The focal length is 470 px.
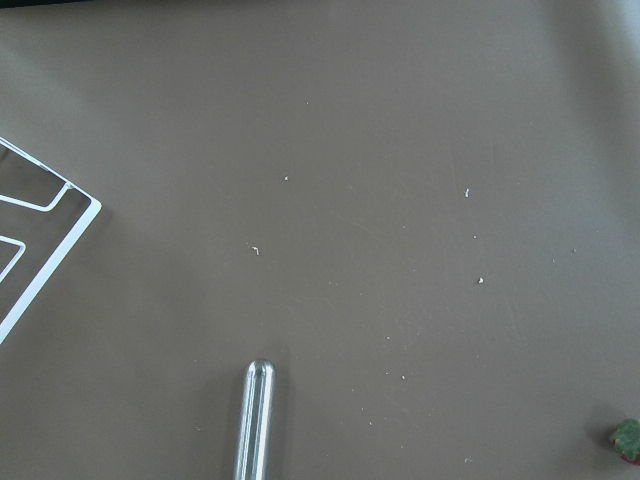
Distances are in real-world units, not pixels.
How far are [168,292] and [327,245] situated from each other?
0.129 metres

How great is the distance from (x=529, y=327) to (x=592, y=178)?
13.5cm

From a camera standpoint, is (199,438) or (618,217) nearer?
(199,438)

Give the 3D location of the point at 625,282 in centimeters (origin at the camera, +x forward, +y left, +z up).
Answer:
(36.6, -24.1, -3.1)

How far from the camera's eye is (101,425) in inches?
13.48

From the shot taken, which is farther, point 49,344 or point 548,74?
point 548,74

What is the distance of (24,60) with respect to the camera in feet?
1.289

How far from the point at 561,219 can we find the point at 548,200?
1.8cm

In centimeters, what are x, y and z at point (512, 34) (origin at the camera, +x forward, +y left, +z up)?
(40.3, -16.7, 18.1)

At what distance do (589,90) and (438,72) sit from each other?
13.0 cm

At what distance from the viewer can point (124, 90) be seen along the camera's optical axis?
389 millimetres

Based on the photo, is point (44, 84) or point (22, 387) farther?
point (44, 84)

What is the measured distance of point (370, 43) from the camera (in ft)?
1.313

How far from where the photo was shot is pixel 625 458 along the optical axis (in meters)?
0.328

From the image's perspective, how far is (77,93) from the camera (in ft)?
1.274

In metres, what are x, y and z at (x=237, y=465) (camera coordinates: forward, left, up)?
(0.334, 0.060, -0.160)

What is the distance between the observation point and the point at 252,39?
1.311 ft

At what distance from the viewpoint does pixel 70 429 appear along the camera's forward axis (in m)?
0.342

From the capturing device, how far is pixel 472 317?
36.0 centimetres

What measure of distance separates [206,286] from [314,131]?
0.153 meters

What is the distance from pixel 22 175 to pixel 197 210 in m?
0.145
